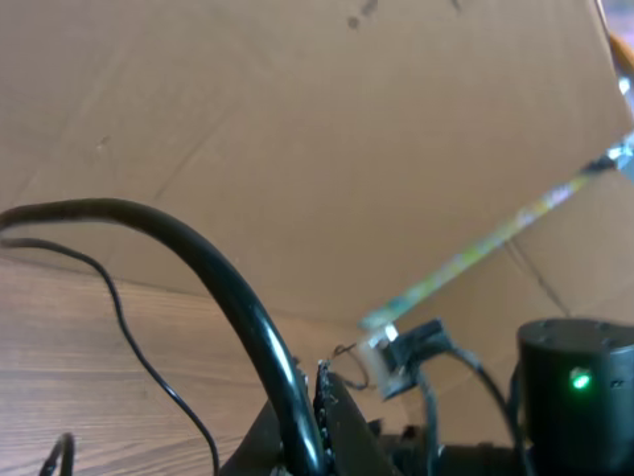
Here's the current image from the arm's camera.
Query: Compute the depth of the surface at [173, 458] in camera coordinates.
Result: 56.5 centimeters.
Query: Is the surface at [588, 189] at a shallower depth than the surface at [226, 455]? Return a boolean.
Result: False
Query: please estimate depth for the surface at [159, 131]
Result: 51.5 centimeters.
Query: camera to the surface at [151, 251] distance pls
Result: 66.6 centimeters.
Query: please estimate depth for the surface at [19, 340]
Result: 52.0 centimeters.
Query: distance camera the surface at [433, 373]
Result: 104.4 centimeters.
